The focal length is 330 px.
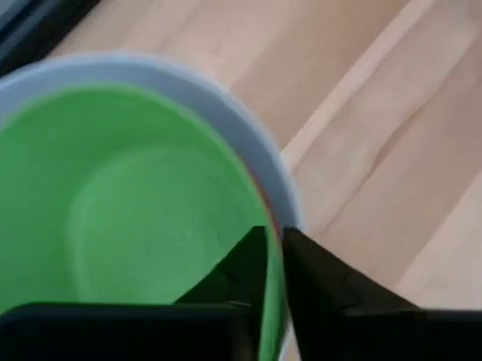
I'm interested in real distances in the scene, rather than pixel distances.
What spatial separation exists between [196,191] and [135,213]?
27mm

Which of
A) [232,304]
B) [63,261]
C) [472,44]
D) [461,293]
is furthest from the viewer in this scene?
[472,44]

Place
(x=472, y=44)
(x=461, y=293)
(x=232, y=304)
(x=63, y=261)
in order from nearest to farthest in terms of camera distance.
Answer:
(x=232, y=304) < (x=63, y=261) < (x=461, y=293) < (x=472, y=44)

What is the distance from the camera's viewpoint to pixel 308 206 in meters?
0.181

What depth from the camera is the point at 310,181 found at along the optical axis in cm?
18.4

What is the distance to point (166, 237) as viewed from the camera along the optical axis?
131 mm

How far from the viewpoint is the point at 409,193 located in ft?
0.596

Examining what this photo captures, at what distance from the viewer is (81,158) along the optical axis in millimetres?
123

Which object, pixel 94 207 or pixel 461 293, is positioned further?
pixel 461 293

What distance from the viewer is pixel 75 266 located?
0.432ft

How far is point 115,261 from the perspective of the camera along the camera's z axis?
132 millimetres

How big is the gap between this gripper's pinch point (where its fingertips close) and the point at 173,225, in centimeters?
4.4

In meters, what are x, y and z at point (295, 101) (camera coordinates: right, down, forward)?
(0.032, -0.046, 0.190)

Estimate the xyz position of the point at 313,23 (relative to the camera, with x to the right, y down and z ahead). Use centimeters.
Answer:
(4.4, -9.6, 19.8)

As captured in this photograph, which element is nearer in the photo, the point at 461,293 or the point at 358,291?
the point at 358,291

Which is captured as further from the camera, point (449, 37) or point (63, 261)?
point (449, 37)

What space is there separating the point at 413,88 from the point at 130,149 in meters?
0.164

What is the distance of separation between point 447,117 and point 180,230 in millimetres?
165

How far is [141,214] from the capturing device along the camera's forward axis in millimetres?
131

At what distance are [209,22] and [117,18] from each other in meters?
0.057

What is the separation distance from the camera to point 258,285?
67 mm

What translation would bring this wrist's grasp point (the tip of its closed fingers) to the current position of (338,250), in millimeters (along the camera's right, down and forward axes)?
(43, 18, 69)

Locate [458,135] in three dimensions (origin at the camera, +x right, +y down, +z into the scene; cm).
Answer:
(12.6, -2.6, 18.6)

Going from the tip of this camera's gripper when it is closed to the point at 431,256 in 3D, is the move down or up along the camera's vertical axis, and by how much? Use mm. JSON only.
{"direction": "down", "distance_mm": 22}

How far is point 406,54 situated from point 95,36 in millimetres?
189

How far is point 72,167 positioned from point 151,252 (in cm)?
4.4

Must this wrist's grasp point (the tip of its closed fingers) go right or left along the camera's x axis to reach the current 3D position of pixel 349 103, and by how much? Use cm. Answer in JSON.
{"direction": "right", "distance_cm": 5.3}
